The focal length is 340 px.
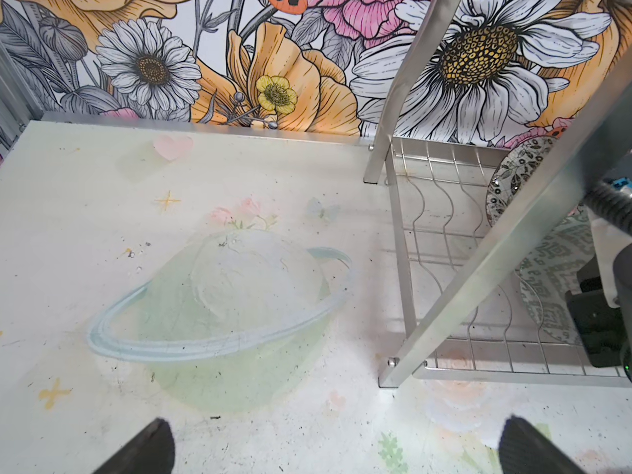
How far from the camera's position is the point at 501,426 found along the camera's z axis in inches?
12.50

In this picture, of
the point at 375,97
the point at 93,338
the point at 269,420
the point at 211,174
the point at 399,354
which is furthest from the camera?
the point at 375,97

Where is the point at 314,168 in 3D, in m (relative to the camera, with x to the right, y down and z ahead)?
(0.000, -0.092, 0.494)

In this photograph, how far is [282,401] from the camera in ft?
1.043

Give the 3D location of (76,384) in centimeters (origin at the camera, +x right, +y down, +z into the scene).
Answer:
(-21.3, 12.5, 31.5)

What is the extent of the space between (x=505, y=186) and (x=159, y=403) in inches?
18.22

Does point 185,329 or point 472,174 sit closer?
point 185,329

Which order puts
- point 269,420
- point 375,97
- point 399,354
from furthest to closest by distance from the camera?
point 375,97, point 269,420, point 399,354

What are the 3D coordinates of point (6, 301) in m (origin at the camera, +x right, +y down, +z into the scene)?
(-0.302, 0.061, 0.353)

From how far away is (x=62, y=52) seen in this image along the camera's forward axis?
0.475 metres

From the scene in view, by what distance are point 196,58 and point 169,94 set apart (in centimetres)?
7.4

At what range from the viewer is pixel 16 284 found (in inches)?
14.32

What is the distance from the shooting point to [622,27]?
0.436 metres

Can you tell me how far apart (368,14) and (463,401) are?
43.7cm

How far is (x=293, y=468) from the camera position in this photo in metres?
0.289

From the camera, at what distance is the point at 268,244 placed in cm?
41.5

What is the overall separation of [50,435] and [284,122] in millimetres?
451

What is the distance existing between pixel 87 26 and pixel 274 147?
26.0cm

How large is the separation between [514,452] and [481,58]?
1.686 ft

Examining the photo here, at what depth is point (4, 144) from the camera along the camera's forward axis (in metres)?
0.511

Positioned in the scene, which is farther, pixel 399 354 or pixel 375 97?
pixel 375 97

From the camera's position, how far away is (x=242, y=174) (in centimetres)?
47.5

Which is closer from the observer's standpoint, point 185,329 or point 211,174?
point 185,329
